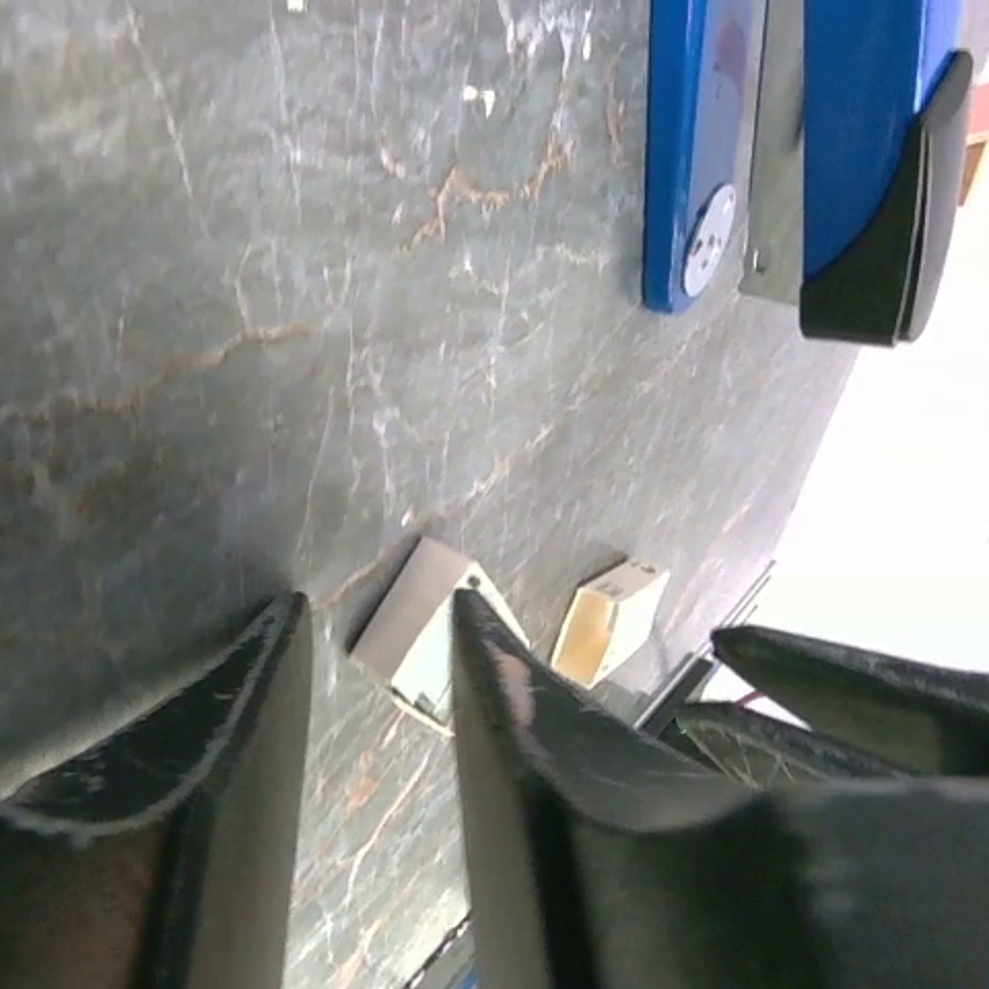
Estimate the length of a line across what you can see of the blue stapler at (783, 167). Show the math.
True size ≈ 6.1 cm
Edge pixels: (648, 163), (961, 174)
Size in the image = √((961 − 648)² + (174 − 163)²) = 313 px
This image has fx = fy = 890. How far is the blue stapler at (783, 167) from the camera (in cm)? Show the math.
Distance = focal length × true size ÷ size in the image = 890 × 6.1 ÷ 313 = 17.3 cm
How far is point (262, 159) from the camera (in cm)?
10.5
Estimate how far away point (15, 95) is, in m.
0.078
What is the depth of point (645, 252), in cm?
21.6
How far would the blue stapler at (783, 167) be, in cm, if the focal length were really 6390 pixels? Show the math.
Distance = focal length × true size ÷ size in the image = 6390 × 6.1 ÷ 313 = 124.5 cm
